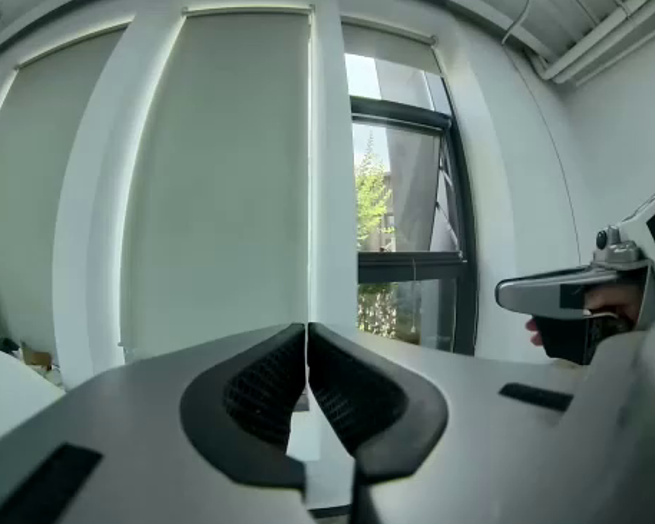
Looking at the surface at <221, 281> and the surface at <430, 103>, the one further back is the surface at <430, 103>.
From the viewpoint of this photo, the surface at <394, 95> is one thousand thirty-five millimetres away.
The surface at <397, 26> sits eight hundred seventy-five millimetres from the camera.
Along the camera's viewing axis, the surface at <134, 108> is five hundred fifty-six millimetres out.
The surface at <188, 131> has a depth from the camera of six hundred ninety-nine millimetres.
